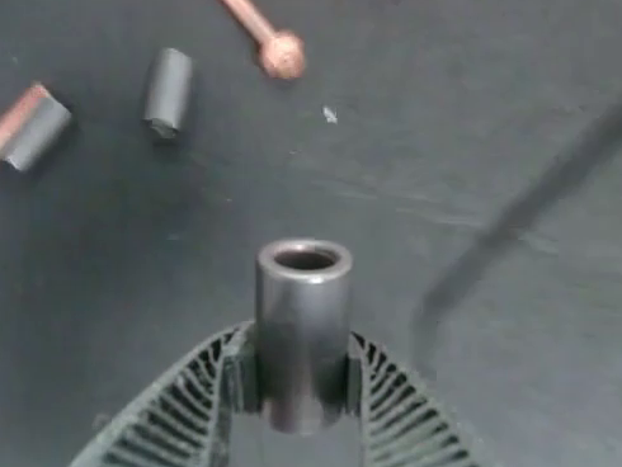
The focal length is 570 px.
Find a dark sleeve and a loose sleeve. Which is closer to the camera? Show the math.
Dark sleeve: pixel (305, 291), depth ≈ 10.8 cm
Loose sleeve: pixel (169, 94), depth ≈ 25.8 cm
Depths: 10.8 < 25.8
Answer: dark sleeve
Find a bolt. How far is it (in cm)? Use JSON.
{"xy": [249, 17], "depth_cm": 26.9}
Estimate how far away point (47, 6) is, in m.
0.28
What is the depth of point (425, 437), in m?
0.10
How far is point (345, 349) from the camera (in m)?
0.12
